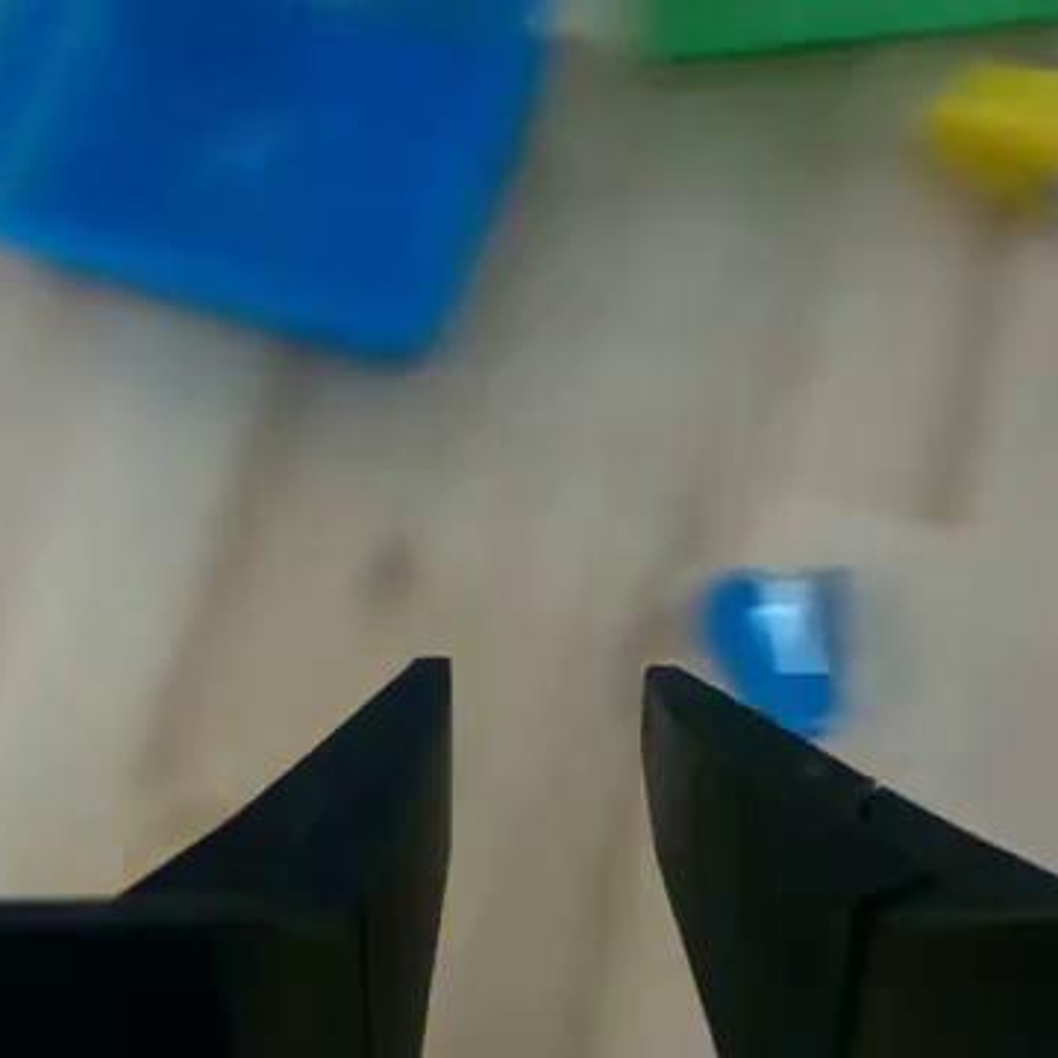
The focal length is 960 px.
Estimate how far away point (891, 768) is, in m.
0.210
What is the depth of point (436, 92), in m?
0.257
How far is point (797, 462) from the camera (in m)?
0.226
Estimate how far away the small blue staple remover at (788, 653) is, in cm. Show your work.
Real span ~ 3.2 cm
Edge pixels: (705, 651), (846, 655)
Span in the image = sqrt((846 - 705)**2 + (655 - 651)**2) = 141 px
Distance from the camera = focal length * real span / span in the image = 960 * 3.2 / 141 = 21.8 cm
